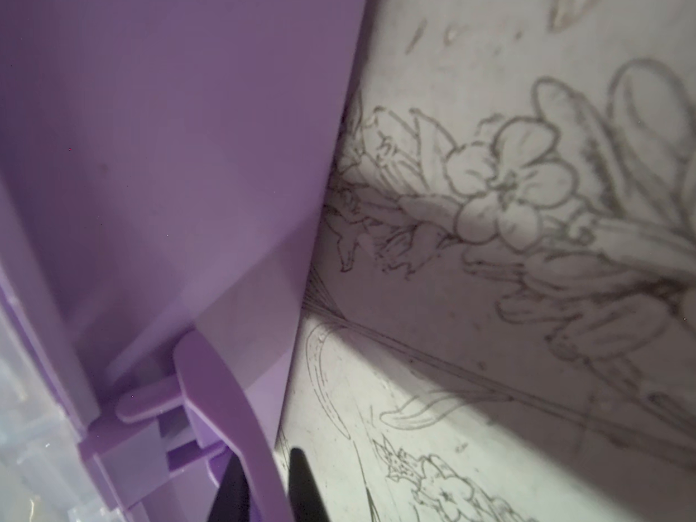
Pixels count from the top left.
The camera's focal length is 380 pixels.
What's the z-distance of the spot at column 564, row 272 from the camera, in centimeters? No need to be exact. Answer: That's 7 cm.
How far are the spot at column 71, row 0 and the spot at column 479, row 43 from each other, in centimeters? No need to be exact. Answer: 6 cm or so.
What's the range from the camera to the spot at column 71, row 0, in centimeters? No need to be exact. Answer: The camera is 4 cm from the spot at column 71, row 0.
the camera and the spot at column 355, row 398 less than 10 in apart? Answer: yes
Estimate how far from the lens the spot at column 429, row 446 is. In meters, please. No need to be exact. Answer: Its depth is about 0.11 m.
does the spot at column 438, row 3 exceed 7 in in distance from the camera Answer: no
